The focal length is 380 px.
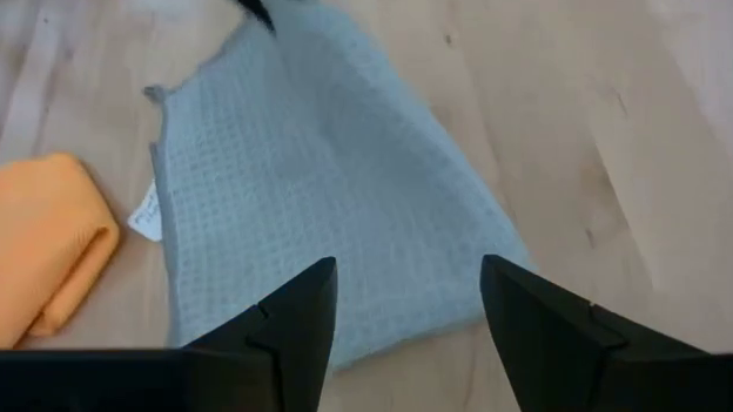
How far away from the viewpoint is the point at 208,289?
21.6cm

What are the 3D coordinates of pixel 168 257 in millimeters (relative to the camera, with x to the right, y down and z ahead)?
(-121, 32, 232)

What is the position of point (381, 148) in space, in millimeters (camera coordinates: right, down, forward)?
(8, -32, 214)

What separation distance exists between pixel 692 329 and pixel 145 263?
0.927 ft

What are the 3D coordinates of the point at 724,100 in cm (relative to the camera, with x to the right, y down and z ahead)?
(17.3, -5.1, 17.9)

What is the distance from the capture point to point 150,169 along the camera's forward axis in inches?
10.42

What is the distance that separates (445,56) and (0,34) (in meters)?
0.460

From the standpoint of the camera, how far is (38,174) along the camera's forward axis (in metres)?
0.272

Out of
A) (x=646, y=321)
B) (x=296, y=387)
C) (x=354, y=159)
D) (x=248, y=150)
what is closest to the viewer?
(x=296, y=387)

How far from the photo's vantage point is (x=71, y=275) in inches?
9.18

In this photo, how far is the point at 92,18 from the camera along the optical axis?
36.0 centimetres

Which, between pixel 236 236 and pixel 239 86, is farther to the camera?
pixel 239 86

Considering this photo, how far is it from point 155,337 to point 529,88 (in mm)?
252

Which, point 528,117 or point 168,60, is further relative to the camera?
point 168,60

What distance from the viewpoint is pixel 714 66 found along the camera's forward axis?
187mm

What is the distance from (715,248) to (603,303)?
0.172ft

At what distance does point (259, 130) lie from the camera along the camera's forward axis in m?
0.248

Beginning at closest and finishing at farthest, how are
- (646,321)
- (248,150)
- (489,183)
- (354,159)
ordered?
(646,321), (489,183), (354,159), (248,150)

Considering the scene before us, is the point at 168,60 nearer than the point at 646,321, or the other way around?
the point at 646,321

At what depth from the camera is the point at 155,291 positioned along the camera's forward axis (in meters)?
0.226

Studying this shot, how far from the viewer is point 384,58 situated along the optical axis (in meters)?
0.243

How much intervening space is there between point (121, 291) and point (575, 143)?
10.74 inches

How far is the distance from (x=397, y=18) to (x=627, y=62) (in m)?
0.141
